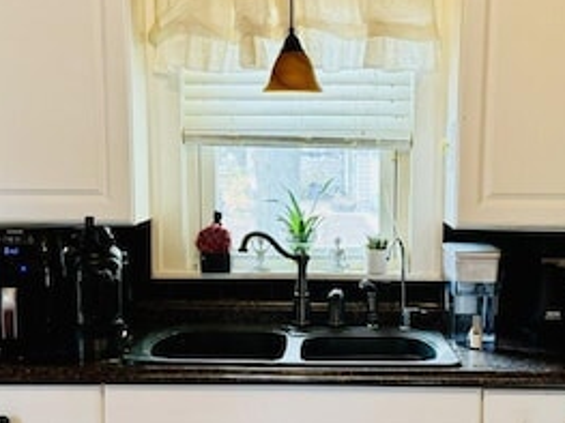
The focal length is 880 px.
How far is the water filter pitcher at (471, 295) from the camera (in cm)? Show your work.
Opposite edges: (475, 243), (469, 348)
Actual span ≈ 28.5 cm
Apparent span = √((475 - 469)² + (348 - 243)²) = 105 px
Depth = focal length × actual span / apparent span = 880 × 28.5 / 105 = 238.9 cm
